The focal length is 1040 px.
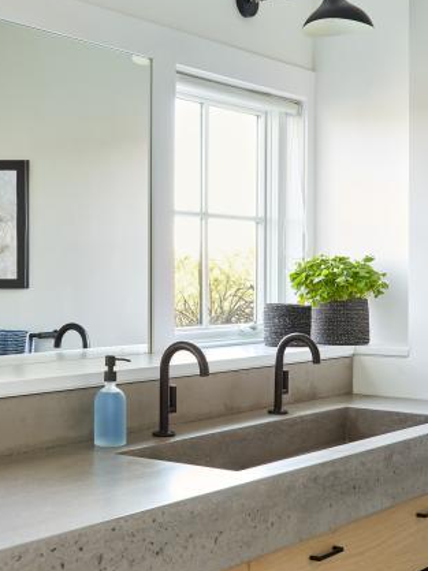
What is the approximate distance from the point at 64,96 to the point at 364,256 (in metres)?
1.41

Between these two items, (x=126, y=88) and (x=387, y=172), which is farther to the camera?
(x=387, y=172)

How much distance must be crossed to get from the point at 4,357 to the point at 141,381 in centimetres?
36

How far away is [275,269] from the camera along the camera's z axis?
12.6 ft

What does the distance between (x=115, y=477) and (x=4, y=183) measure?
35.3 inches

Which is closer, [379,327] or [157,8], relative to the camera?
[157,8]

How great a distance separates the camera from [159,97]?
3153mm

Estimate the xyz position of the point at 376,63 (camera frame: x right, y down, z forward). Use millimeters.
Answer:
(579, -793, 3763)

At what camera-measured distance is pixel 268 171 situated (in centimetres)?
385

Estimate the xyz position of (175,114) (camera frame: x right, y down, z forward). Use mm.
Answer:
(-123, -548, 3331)

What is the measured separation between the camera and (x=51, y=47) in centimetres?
279

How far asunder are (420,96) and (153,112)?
0.93 meters

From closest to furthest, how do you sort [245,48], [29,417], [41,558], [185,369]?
1. [41,558]
2. [29,417]
3. [185,369]
4. [245,48]

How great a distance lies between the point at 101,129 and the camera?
2969 millimetres

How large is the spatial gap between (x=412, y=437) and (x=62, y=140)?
1218 mm

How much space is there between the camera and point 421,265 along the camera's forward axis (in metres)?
3.48

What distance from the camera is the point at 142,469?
2.22 metres

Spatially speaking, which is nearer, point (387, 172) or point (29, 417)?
point (29, 417)

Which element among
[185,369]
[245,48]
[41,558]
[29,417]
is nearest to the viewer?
[41,558]

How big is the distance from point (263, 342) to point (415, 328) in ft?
1.81

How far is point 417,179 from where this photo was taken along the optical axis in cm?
350

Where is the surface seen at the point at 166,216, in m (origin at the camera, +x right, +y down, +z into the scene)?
(-0.15, -0.21, 3.20)

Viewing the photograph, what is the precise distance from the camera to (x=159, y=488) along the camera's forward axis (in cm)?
202
